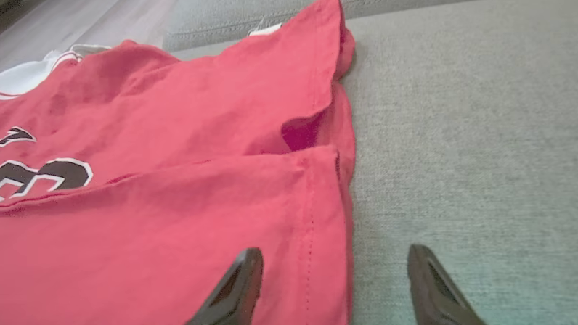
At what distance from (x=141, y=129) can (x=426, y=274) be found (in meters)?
0.197

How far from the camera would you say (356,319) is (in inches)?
4.42

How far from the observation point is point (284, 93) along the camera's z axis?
20.7 cm

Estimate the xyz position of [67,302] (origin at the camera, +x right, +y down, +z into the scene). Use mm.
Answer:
(-85, 54, 139)

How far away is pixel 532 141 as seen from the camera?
0.495 feet

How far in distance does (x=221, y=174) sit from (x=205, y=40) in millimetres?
401

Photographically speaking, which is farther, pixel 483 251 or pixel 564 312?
pixel 483 251

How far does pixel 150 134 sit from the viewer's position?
22.4 cm

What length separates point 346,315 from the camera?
104 millimetres

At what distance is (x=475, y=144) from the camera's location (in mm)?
158

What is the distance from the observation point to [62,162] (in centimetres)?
22.5

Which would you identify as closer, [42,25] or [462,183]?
[462,183]

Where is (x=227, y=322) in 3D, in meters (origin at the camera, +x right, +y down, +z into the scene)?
(-0.014, 0.035, 0.076)

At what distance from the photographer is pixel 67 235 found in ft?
0.558

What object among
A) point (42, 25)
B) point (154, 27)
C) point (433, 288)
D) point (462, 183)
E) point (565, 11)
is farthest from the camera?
point (42, 25)

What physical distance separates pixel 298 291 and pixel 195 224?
0.188ft

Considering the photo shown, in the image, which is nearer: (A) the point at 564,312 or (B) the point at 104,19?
(A) the point at 564,312

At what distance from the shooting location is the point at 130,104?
25.9 centimetres

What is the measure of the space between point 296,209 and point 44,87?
0.291 m

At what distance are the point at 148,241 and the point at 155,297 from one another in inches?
1.10

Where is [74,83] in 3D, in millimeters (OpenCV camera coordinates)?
(-153, -55, 287)

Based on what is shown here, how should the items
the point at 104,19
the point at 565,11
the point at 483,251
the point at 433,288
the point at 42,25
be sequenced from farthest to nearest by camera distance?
the point at 42,25 > the point at 104,19 > the point at 565,11 > the point at 483,251 > the point at 433,288
